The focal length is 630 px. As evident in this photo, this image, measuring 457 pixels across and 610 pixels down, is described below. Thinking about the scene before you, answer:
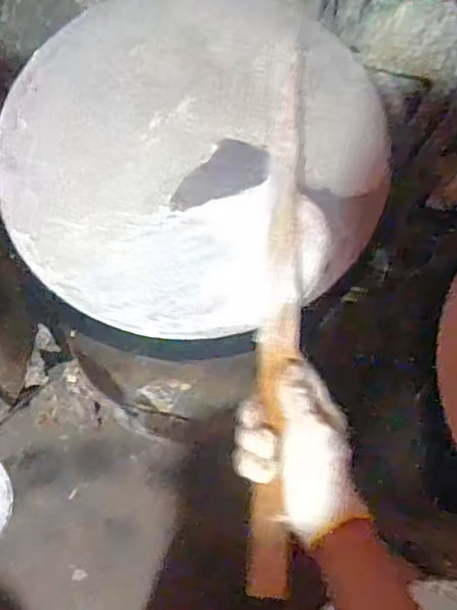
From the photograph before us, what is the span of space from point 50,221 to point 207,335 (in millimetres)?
191

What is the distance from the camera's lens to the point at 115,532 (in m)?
1.271

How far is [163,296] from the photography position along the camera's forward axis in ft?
1.942

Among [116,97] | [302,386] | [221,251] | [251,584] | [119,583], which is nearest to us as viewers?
[251,584]

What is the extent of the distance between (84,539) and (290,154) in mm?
956

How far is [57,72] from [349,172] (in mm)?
302

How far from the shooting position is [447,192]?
3.556 ft

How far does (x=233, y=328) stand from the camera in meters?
0.571

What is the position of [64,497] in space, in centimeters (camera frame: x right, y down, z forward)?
(-34.9, 40.8, 127.2)

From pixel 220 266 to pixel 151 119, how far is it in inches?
6.66

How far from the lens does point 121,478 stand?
1.299 m

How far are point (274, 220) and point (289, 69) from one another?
0.499ft

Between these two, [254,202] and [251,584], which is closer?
[251,584]

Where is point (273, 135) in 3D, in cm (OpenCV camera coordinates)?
(3.8, -15.1, 63.6)

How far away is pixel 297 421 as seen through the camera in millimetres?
484

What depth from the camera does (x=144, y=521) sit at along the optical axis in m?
1.285

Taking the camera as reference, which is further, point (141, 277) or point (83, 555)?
point (83, 555)

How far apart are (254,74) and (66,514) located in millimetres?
963

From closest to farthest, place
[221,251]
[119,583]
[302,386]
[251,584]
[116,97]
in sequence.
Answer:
[251,584]
[302,386]
[221,251]
[116,97]
[119,583]

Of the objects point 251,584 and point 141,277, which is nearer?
point 251,584

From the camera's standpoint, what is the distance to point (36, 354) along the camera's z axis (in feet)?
3.371

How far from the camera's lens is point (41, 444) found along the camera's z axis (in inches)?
51.04

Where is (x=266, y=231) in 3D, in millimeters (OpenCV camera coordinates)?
(31, -62, 598)
